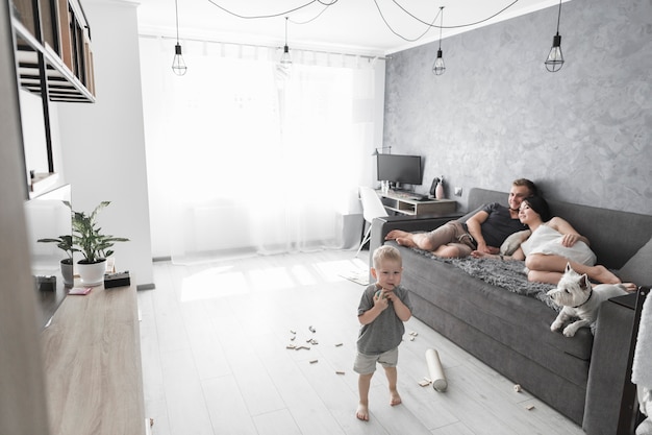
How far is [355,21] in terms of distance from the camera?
4.35 meters

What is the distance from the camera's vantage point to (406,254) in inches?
143

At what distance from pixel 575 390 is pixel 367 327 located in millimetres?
1097

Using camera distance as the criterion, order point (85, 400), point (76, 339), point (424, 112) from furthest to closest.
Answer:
point (424, 112), point (76, 339), point (85, 400)

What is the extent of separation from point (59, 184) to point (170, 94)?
5.78ft

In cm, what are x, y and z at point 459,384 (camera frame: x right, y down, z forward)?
(79, 98, 261)

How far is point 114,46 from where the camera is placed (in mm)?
3680

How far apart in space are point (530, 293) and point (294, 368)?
1.51 meters

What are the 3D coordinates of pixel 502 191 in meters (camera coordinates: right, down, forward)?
(1.69, -0.25, 4.25)

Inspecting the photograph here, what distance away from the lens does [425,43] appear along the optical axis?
5.15m

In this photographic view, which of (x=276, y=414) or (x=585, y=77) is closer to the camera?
(x=276, y=414)

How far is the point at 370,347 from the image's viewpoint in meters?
2.22

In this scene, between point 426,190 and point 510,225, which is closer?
point 510,225

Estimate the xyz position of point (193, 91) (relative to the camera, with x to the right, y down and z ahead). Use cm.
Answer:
(-148, -140, 492)

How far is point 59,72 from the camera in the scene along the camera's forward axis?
1.46 metres

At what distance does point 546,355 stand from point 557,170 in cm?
189

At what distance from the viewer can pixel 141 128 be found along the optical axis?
3.86 metres

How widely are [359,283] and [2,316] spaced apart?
430 cm

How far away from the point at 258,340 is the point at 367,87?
3757 millimetres

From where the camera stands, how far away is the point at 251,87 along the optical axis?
5199mm

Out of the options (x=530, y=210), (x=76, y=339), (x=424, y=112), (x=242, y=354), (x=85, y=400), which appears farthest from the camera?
(x=424, y=112)

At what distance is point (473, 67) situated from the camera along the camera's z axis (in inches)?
176

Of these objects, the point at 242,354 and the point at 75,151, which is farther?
the point at 75,151
